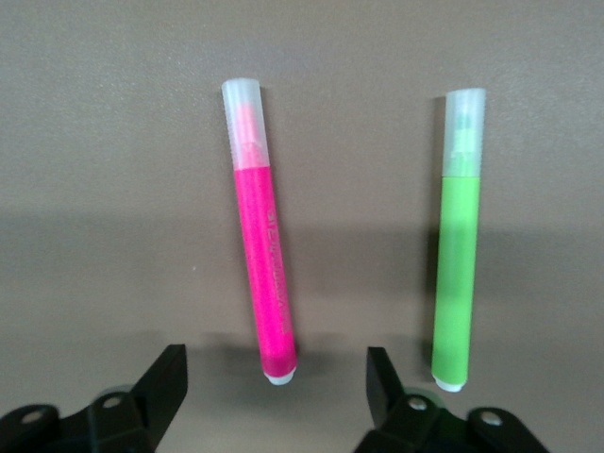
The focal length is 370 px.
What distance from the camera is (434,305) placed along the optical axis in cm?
16.7

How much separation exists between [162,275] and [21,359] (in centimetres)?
8.1

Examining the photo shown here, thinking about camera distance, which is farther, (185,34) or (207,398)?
(207,398)

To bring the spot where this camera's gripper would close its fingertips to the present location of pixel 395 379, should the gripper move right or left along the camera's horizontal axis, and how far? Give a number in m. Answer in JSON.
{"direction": "right", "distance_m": 0.042}

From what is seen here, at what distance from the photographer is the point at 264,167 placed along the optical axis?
0.492 ft

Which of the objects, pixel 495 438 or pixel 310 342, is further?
pixel 310 342

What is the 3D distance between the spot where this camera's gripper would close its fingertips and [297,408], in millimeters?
31

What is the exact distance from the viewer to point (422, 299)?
16.7 cm

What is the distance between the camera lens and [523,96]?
0.15 m

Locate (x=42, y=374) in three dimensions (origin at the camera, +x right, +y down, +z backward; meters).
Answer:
(-0.125, 0.070, -0.172)

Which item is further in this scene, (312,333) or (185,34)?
(312,333)

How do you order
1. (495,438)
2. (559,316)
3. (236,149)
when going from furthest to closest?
(559,316) > (236,149) > (495,438)

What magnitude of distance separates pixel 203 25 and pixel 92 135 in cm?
6.6

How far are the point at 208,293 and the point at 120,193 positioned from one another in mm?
59

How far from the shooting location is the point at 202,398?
0.573 feet

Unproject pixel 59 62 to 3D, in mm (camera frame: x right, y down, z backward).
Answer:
(-102, -69, -151)

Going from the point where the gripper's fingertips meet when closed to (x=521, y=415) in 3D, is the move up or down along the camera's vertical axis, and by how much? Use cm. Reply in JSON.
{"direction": "down", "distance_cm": 3.2}

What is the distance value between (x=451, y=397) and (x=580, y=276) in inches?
3.24

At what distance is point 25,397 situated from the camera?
17.4 centimetres

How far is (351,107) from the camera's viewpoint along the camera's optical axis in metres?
0.15

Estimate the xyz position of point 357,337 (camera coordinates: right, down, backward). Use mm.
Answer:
(25, 51, -170)

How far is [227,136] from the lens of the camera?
15.6cm

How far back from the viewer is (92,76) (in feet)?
0.50

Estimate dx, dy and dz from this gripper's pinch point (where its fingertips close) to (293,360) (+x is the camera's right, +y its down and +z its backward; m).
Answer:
(0.006, 0.000, -0.001)

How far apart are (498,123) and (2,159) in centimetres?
21.5

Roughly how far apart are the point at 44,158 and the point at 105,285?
0.201 feet

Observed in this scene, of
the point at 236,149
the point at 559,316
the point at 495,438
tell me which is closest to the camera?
the point at 495,438
